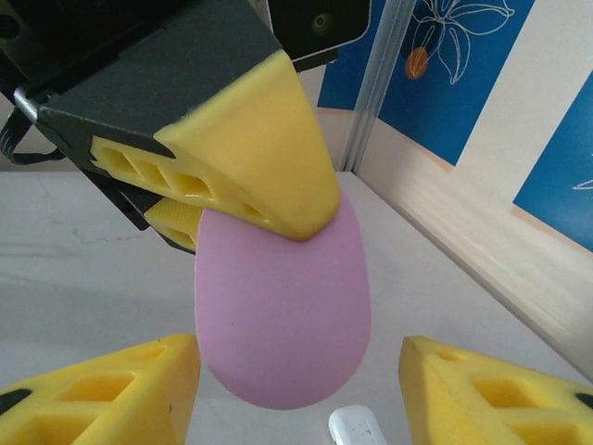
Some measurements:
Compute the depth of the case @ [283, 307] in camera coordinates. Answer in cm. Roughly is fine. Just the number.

8

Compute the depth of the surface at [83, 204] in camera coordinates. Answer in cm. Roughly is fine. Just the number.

53

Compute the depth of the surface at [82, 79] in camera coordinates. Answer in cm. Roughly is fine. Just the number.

10

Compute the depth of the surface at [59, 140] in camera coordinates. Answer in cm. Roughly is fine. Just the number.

10

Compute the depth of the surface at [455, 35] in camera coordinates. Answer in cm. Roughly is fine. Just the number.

64

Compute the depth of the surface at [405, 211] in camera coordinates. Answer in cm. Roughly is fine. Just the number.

77

